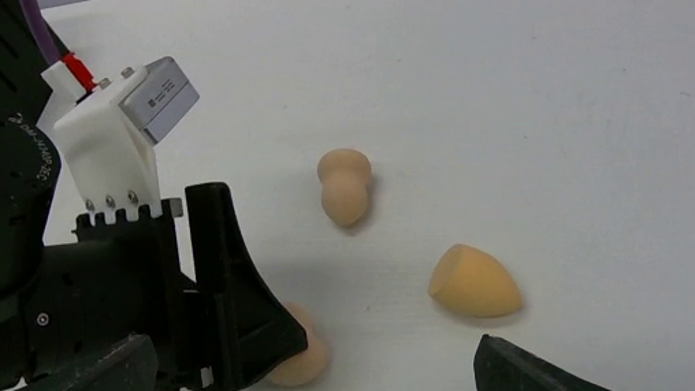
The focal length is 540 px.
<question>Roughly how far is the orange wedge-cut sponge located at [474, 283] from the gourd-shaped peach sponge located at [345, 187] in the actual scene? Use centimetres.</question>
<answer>That's roughly 11.4 centimetres.</answer>
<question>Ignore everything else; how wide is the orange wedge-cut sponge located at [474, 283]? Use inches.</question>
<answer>My estimate is 2.0 inches.</answer>
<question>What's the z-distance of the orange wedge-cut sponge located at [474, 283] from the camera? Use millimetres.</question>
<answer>The camera is 306 millimetres from the orange wedge-cut sponge located at [474, 283].</answer>
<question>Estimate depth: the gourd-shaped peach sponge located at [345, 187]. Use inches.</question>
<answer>Approximately 14.6 inches.</answer>
